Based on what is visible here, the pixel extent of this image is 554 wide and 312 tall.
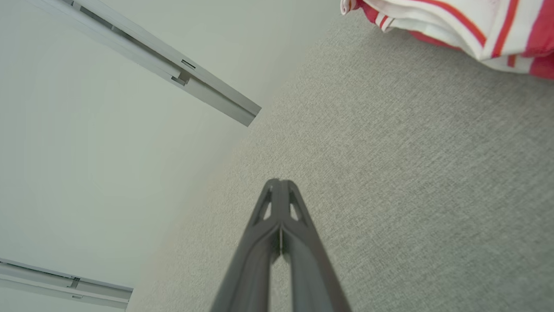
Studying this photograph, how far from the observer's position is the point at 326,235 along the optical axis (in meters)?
0.18

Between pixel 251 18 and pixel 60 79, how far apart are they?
0.45 metres

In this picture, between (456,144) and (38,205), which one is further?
(38,205)

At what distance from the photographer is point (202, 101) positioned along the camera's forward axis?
2.307ft

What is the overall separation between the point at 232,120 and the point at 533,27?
2.278 ft

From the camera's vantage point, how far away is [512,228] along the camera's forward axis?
109mm

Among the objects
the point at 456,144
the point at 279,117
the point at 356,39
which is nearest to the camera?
the point at 456,144

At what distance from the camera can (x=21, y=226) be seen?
671mm

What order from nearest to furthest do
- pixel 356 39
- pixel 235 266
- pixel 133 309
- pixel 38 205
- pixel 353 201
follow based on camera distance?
pixel 235 266
pixel 353 201
pixel 356 39
pixel 133 309
pixel 38 205

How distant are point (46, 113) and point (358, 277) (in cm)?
73.6

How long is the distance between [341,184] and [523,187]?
102 millimetres

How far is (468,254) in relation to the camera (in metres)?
0.12

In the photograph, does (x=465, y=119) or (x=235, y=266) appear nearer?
(x=235, y=266)

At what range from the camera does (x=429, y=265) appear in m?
0.13

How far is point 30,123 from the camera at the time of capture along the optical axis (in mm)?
570

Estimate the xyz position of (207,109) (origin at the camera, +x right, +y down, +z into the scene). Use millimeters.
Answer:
(-196, -130, 721)

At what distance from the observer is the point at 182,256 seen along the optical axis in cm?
39.8

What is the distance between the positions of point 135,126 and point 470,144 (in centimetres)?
70.0

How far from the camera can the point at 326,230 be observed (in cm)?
18.5

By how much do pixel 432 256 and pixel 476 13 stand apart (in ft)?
0.40

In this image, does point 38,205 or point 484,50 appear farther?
point 38,205

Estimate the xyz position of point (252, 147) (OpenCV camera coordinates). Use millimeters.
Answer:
(-34, -12, 358)

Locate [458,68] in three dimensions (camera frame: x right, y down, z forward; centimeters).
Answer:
(11.2, -5.4, 16.1)
